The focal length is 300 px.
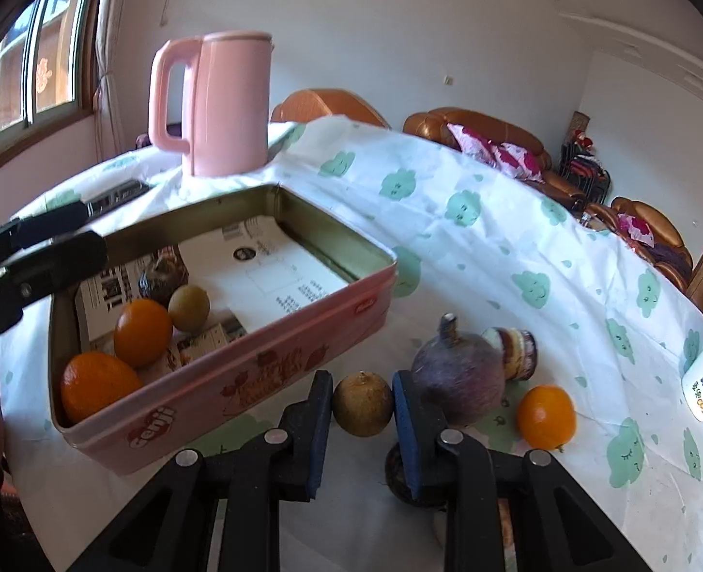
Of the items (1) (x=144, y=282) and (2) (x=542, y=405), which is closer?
(2) (x=542, y=405)

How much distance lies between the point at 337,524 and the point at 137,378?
0.373ft

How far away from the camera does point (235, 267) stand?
21.7cm

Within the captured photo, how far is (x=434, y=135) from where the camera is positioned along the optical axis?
2.210 metres

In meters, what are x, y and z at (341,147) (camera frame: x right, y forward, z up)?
(-0.016, 0.410, 0.207)

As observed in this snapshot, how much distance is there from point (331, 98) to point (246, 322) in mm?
1386

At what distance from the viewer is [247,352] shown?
11.6 cm

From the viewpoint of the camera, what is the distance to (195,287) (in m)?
0.166

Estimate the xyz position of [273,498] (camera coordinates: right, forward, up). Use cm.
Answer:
(-1.9, 5.6, -5.0)

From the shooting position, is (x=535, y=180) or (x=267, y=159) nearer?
(x=267, y=159)

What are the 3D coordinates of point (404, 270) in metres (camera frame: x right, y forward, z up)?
(0.043, 0.239, 0.013)

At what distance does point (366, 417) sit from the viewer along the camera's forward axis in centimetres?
10.2

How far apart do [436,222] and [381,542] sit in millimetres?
312

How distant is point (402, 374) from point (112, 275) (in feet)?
0.728

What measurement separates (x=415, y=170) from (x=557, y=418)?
1.141 ft

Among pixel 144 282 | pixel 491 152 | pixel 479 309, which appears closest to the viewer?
pixel 144 282

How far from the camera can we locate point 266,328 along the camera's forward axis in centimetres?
11.8

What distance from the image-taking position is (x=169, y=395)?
9.4 cm

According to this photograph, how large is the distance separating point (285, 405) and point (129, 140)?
7.697ft

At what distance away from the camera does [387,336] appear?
0.614 ft

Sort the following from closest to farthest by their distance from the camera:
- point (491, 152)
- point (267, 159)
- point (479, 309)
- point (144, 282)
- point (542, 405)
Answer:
point (542, 405) < point (144, 282) < point (479, 309) < point (267, 159) < point (491, 152)

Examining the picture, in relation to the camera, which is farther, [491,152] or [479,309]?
[491,152]

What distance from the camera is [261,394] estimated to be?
136 mm
